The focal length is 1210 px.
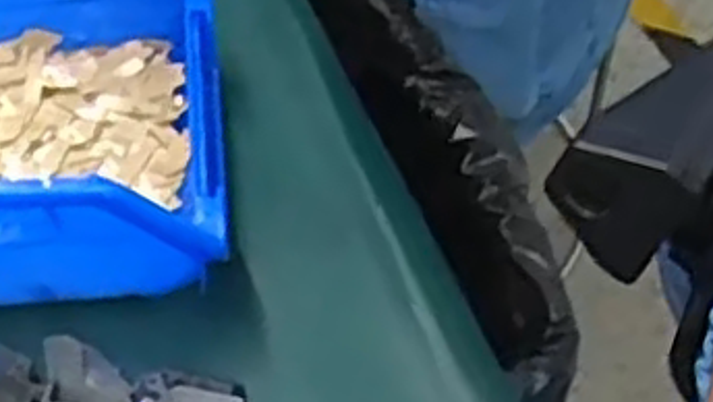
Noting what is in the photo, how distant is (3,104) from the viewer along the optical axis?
365 millimetres

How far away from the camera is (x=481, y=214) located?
54.1 cm

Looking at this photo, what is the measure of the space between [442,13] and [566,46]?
134 millimetres

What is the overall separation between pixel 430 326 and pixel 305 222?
4.9cm

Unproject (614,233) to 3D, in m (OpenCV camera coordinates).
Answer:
(0.057, 0.007, 0.277)

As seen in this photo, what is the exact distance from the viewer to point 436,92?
1.880ft

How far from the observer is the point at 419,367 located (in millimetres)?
335

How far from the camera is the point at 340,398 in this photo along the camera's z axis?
1.106 ft

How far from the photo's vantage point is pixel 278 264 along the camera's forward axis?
356mm

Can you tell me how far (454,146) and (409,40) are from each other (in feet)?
0.23

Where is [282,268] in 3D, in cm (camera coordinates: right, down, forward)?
(-2.2, 1.9, 35.5)

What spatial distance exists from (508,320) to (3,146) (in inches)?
9.79

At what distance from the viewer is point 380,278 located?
349 mm

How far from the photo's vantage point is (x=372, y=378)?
0.34 metres

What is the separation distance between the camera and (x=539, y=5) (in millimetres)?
709

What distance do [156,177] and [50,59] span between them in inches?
2.20

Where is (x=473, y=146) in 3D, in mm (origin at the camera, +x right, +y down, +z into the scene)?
(53, -26, 562)
